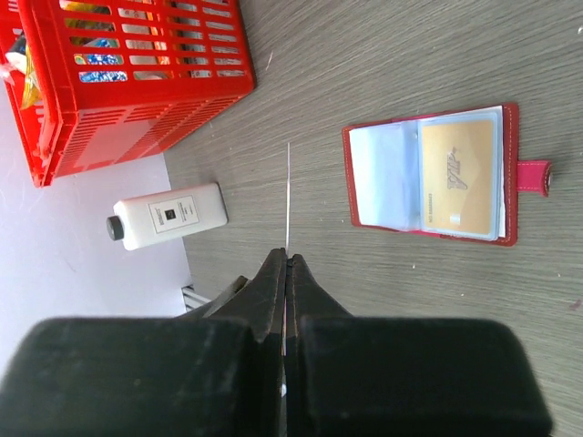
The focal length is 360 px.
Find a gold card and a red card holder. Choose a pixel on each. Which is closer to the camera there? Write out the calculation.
Gold card: pixel (456, 149), depth ≈ 27.2 cm
Red card holder: pixel (523, 175), depth ≈ 24.6 cm
Depths: 24.6 < 27.2
Closer to the camera: red card holder
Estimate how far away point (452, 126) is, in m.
0.271
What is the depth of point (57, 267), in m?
0.717
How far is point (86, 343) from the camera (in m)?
0.033
